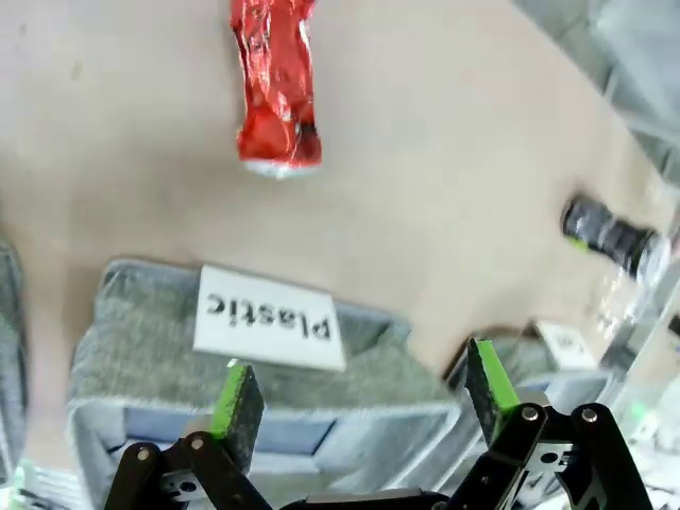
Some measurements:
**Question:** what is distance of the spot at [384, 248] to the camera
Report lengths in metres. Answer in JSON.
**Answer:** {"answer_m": 0.325}

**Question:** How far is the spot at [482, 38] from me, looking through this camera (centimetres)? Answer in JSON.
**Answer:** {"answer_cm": 27.1}

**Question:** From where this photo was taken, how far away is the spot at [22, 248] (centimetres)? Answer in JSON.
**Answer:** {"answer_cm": 21.8}

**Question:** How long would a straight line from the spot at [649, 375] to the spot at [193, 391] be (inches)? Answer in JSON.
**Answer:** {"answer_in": 78.4}

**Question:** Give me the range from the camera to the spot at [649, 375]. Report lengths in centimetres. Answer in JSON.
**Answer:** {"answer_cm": 135.0}

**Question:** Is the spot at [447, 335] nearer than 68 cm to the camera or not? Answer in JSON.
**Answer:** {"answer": true}

